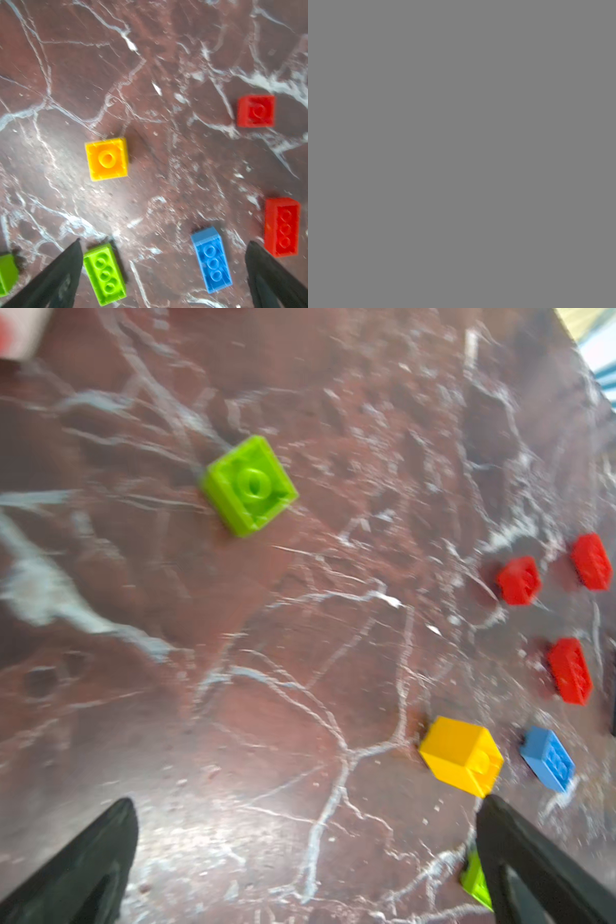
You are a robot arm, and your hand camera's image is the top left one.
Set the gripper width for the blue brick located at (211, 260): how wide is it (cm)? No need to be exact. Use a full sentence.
For the blue brick located at (211, 260), the width is 3 cm.

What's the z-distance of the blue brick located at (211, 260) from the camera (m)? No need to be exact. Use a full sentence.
From the lens, the blue brick located at (211, 260) is about 0.21 m away.

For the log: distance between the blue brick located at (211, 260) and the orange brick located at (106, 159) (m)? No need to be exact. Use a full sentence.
The 3D distance between the blue brick located at (211, 260) and the orange brick located at (106, 159) comes to 0.17 m.

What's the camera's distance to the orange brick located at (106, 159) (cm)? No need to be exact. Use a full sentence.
The orange brick located at (106, 159) has a depth from the camera of 16 cm.

